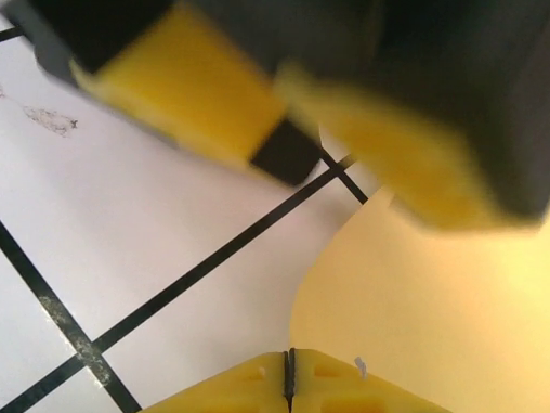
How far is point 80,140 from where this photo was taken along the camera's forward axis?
13.3cm

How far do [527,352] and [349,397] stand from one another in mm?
110

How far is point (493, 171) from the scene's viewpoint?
0.045 metres

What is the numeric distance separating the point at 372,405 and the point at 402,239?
0.279ft

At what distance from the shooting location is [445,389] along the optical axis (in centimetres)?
13.0

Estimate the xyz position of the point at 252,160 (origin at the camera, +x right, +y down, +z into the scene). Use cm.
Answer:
(-0.5, -1.1, 10.0)

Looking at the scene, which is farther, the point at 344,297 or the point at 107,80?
the point at 344,297

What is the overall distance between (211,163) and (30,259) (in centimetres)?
6.0

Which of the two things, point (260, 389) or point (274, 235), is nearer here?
point (260, 389)

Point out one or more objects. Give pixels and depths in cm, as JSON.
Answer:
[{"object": "sheet", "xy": [455, 312], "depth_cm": 14.2}]

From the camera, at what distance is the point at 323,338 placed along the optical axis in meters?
0.125

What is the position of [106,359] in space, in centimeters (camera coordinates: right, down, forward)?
(-4.3, 3.9, 10.9)

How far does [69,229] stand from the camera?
120 mm

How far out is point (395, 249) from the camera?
0.144m

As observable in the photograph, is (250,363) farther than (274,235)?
No

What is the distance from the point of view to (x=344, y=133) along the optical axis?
5.3 cm

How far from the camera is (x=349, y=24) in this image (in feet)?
0.107

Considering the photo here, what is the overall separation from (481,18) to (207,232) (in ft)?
0.359
